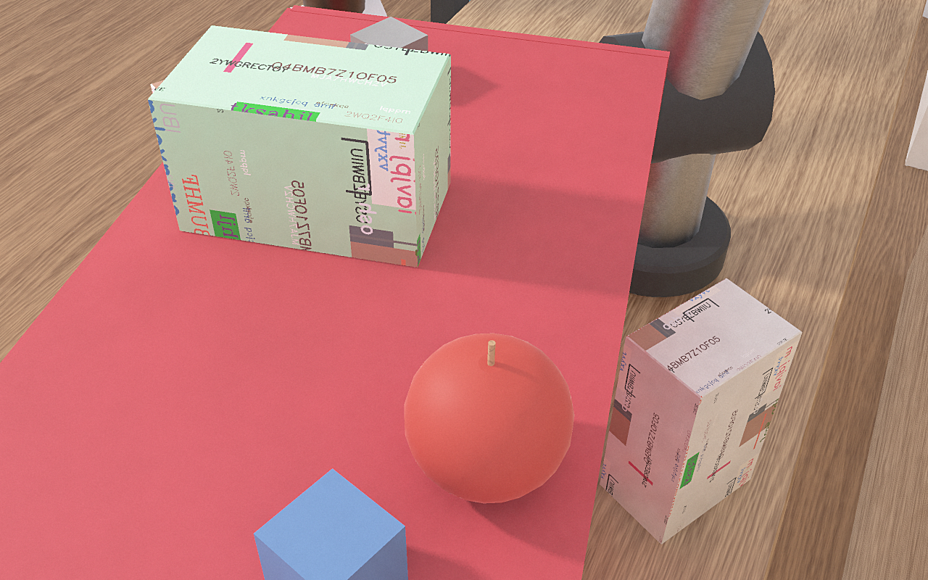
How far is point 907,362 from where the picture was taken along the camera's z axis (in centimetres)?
159.6

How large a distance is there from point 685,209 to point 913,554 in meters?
0.534

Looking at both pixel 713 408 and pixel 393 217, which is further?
pixel 713 408

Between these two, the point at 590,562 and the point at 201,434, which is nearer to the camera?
the point at 201,434

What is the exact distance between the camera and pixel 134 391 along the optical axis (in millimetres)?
397

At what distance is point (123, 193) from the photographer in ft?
7.341

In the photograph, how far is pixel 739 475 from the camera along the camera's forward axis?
67.0 centimetres

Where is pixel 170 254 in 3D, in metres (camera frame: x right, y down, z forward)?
(-0.140, -0.017, 0.460)

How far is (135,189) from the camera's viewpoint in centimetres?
224.8

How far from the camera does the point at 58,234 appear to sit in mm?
2125

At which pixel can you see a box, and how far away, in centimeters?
(694, 406), 55.5 centimeters

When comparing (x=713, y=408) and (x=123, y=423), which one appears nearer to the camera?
(x=123, y=423)

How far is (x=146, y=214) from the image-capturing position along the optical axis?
483mm

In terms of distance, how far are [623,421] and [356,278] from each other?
0.250 metres

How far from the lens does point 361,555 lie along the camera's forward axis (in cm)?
30.3

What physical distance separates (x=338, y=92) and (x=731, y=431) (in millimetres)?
339

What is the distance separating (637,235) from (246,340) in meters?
0.194

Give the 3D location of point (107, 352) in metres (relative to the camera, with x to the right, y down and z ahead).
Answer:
(-0.153, 0.027, 0.413)
